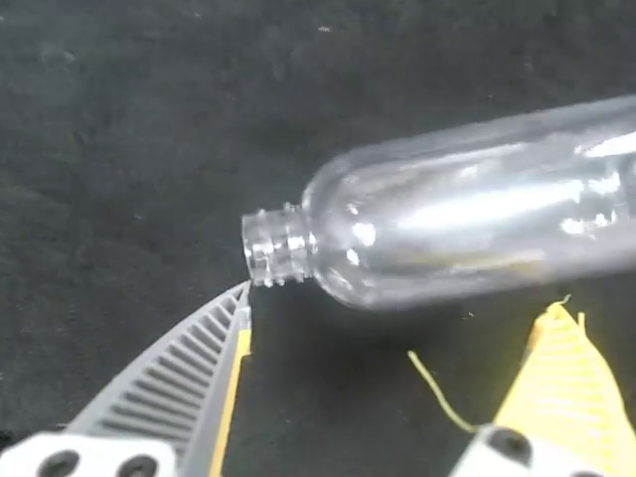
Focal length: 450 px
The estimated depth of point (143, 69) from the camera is 4.7 in.
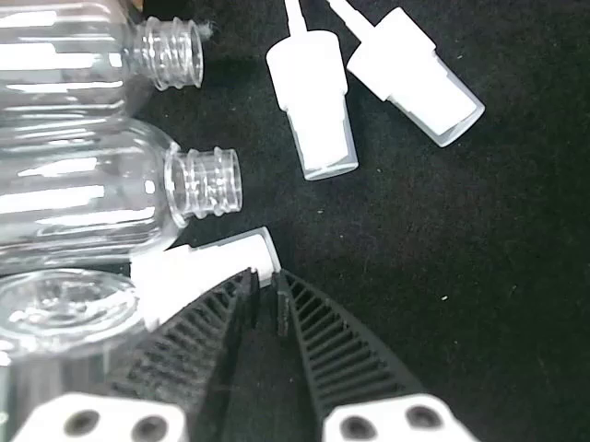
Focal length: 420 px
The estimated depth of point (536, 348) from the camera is 6.1 in.
